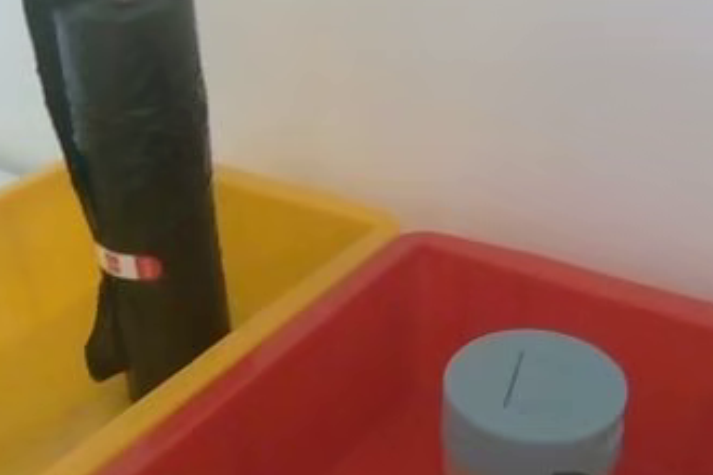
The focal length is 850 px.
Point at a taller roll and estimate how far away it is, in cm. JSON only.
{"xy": [111, 33], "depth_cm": 26.1}
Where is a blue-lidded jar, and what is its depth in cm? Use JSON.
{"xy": [534, 398], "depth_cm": 22.4}
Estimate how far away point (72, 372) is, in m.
0.39
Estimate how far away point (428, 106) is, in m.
0.35
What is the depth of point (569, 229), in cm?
33.9
